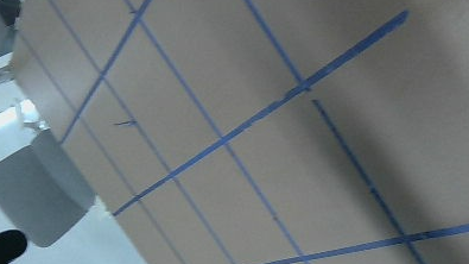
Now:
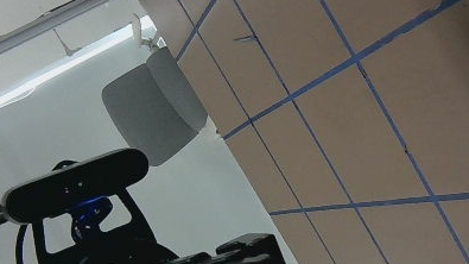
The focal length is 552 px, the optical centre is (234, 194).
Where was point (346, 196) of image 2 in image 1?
[230, 263]
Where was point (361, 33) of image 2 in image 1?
[225, 120]
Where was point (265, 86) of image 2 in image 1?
[147, 165]
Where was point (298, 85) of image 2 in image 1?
[177, 164]
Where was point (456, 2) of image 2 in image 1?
[296, 95]
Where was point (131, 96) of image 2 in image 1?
[16, 179]
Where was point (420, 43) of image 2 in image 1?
[274, 127]
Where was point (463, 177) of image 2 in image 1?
[324, 238]
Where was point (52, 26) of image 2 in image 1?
out of view
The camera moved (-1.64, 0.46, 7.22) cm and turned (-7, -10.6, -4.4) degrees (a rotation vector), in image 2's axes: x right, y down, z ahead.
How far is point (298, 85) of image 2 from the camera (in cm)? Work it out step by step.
Same point in image 1: (177, 164)
Lens distortion: small
Without the rotation = (177, 164) rotated by (7, 10.6, 4.4) degrees = (285, 95)
Disparity in x = 285 - 298 = -13 px
Pixels from centre = 285 - 234 = 51 px
Depth = (focal length * move right - pixels from centre * move ahead) / disparity = (552 * (-1.64) - 51 * 7.22) / (-13) = (-905.28 - 368.22) / (-13) = -1273.5 / (-13) = 98.0 cm
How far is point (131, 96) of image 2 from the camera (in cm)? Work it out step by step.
Same point in image 1: (16, 179)
Lens distortion: small
Without the rotation = (16, 179) rotated by (7, 10.6, 4.4) degrees = (130, 101)
Disparity in y = 101 - 96 = 5 px, too small to triangulate
Estimated depth ~ 227.4 cm
